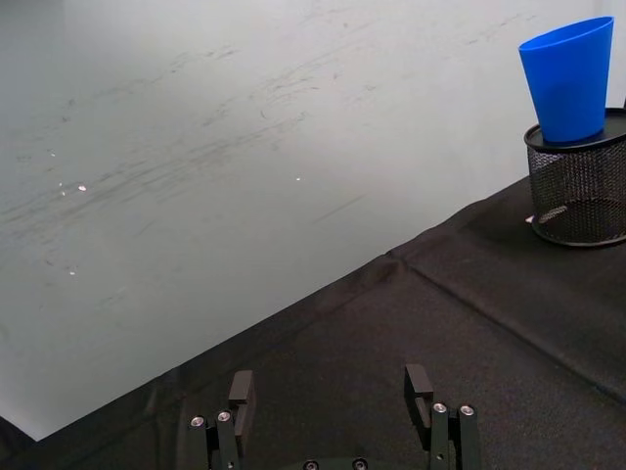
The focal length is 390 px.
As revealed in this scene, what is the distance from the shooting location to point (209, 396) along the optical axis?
352 millimetres

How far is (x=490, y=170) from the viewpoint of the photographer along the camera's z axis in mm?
851

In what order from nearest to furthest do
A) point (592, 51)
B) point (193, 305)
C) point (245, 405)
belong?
point (245, 405), point (592, 51), point (193, 305)

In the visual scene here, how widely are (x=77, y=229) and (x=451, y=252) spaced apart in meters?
0.556

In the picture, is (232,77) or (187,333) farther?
(187,333)

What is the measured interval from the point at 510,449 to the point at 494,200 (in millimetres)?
311

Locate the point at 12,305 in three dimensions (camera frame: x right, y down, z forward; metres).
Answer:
(-0.479, 0.122, 0.604)

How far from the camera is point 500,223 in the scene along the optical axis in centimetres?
41.6

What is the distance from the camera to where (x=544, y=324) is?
0.928ft

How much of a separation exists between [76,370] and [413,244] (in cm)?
62.0

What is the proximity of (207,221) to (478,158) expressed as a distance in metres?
0.581

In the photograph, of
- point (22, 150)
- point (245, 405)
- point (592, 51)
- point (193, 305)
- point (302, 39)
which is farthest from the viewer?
point (193, 305)

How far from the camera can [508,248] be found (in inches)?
14.83

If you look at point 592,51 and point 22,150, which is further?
point 22,150

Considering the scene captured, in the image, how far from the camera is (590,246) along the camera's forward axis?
1.092ft

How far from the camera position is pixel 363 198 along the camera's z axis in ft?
2.494

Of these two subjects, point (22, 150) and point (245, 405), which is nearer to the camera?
point (245, 405)

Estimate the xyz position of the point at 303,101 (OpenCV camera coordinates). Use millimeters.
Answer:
(-19, -221, 667)

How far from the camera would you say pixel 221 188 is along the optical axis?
662 mm

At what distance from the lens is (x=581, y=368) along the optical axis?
0.243 m

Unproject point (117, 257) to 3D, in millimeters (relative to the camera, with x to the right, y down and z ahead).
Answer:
(-327, 46, 637)

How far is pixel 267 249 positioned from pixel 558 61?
53.9 cm

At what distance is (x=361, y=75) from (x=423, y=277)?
1.452ft
